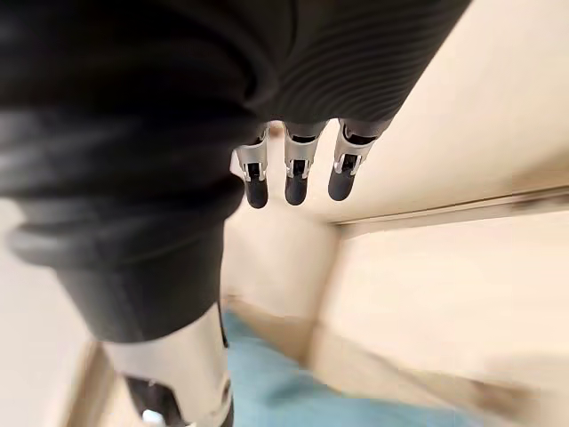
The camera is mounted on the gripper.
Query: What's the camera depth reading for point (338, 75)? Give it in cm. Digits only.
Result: 6.5
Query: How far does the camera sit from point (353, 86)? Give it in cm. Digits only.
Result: 7.0
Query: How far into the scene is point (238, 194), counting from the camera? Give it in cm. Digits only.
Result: 6.2
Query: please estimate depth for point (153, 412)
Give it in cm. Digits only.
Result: 7.1
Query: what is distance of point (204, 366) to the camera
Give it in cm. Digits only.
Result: 7.5
